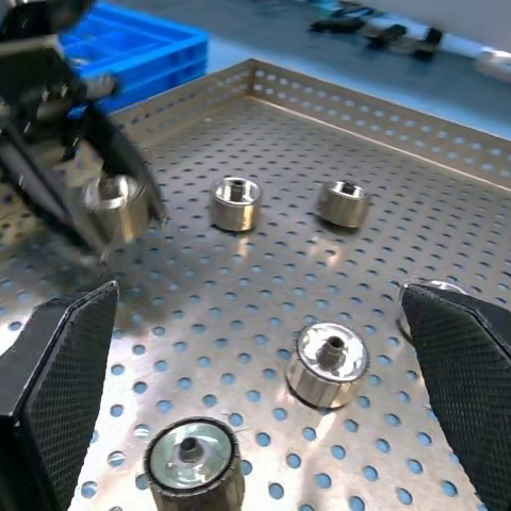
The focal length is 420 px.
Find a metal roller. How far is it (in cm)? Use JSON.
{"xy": [328, 362], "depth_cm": 19.4}
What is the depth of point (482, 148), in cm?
36.4
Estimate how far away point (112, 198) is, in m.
0.224
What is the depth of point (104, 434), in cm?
19.0
